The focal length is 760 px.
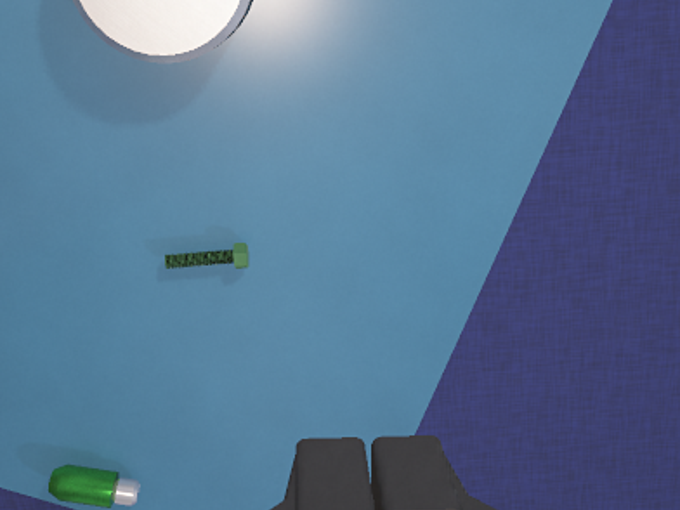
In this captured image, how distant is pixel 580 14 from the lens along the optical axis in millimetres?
376

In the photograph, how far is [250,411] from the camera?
0.44 meters

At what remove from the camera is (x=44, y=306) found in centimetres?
41.6

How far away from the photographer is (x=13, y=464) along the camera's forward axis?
1.473 ft

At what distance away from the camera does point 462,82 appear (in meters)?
0.38

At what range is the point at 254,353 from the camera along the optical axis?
0.43 metres

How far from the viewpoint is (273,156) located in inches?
15.48

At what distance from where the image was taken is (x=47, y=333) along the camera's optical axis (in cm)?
42.2

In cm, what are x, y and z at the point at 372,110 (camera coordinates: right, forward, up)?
(1.6, 38.7, 7.4)

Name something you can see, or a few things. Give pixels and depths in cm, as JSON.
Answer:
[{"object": "plug", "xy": [92, 486], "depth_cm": 43.5}, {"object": "bolt", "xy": [210, 257], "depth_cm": 40.1}]
